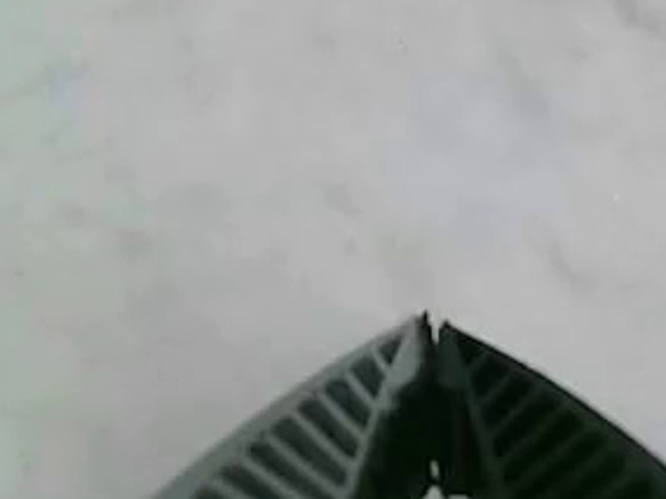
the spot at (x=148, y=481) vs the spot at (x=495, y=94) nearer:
the spot at (x=495, y=94)
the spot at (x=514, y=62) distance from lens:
14.9 cm
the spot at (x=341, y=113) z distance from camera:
16.5 cm
